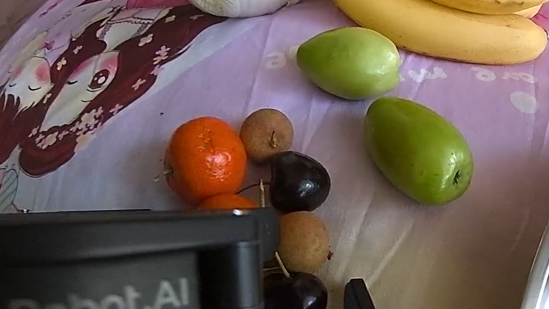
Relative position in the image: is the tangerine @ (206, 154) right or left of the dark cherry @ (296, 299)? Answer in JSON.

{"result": "left"}

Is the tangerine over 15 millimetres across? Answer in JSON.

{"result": true}

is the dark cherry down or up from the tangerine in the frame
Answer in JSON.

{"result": "down"}

